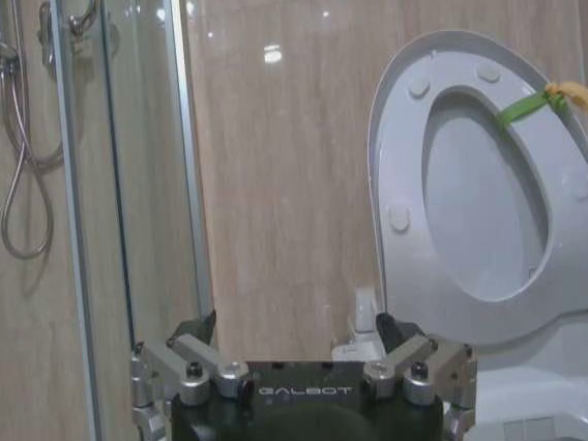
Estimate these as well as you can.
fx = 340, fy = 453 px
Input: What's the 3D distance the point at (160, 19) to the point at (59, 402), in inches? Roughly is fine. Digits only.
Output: 33
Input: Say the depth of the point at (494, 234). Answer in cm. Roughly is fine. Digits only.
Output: 65
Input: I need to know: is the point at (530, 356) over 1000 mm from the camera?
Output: nope
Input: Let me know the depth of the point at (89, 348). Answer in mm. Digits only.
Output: 450
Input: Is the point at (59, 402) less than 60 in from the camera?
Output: yep
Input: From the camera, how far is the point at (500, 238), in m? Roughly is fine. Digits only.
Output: 0.65
